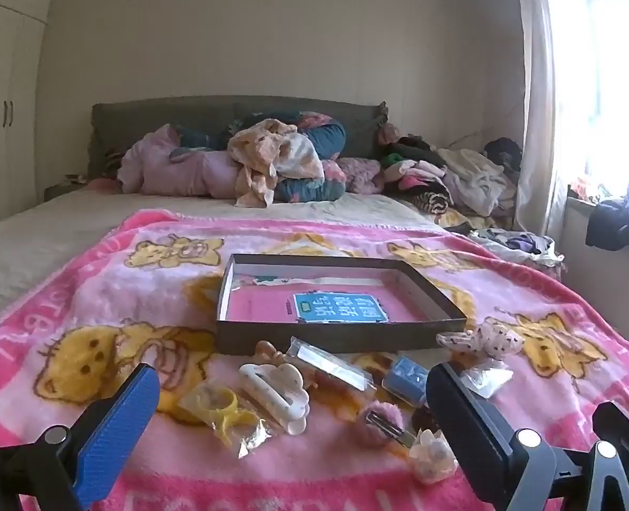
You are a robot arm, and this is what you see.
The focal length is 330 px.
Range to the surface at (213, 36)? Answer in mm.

~2018 millimetres

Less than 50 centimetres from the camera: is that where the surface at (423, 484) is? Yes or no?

yes

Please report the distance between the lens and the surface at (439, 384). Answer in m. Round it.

~0.10 metres

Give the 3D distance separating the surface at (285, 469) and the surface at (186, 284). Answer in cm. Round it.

~35 centimetres

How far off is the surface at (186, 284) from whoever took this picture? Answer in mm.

~481 millimetres

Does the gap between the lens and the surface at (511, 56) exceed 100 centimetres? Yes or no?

yes

